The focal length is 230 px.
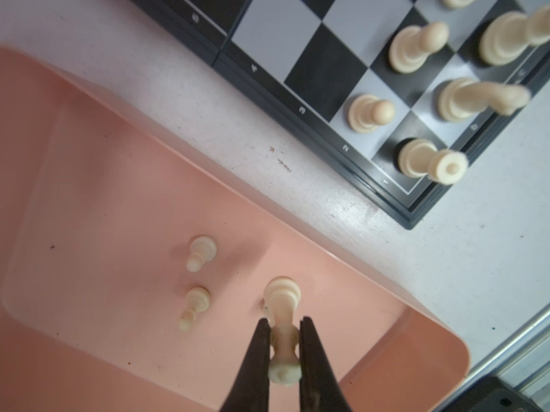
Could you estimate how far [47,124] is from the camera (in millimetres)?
125

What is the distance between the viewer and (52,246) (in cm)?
15.0

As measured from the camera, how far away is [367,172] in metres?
0.12

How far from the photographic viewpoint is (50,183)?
138mm

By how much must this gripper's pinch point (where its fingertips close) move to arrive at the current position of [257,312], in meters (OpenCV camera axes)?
(-0.013, 0.020, 0.069)

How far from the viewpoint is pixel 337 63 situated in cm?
10.1

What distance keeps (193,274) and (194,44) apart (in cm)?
12.2

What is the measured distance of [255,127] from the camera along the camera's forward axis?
0.13 m

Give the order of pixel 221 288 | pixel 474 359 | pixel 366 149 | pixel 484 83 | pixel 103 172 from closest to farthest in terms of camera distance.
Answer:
pixel 484 83 < pixel 366 149 < pixel 103 172 < pixel 221 288 < pixel 474 359

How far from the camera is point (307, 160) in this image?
0.440ft

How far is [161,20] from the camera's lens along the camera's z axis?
0.315ft

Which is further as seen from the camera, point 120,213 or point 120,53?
point 120,213

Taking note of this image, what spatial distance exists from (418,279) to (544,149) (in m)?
0.10

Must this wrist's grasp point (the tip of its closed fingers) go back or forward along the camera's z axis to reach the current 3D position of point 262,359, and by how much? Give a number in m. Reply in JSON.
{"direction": "back", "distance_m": 0.023}

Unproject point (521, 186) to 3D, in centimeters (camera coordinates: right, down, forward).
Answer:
(15.2, -1.1, 13.8)

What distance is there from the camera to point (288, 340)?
0.296 feet

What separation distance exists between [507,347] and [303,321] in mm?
199

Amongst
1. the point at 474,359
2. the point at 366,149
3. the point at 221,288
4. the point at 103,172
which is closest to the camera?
the point at 366,149

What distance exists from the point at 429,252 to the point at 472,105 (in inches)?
3.68

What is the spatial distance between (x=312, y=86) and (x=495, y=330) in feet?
0.71

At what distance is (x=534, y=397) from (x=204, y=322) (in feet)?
0.91

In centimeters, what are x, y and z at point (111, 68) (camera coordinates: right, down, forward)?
(-8.4, -6.6, 12.1)

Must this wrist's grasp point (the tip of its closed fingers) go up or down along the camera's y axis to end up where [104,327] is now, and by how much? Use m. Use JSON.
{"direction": "down", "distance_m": 0.031}

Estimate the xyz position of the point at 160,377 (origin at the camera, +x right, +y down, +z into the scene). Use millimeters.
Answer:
(-90, 126, 184)

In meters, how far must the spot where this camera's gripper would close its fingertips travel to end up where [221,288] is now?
0.07

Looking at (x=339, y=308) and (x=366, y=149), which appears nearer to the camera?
(x=366, y=149)

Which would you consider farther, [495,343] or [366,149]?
[495,343]
